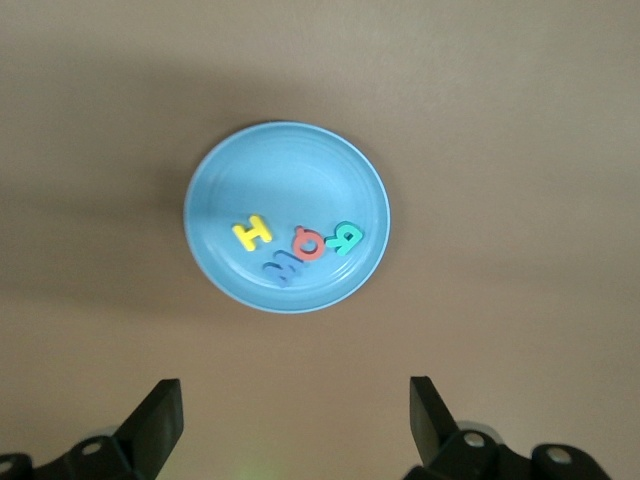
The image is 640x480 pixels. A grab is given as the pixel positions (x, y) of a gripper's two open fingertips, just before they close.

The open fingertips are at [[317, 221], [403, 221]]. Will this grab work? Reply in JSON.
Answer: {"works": true}

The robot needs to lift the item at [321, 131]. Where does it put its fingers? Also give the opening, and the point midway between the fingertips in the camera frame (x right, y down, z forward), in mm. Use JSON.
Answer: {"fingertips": [[316, 227], [403, 223]], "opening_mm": 88, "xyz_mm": [38, -16, 390]}

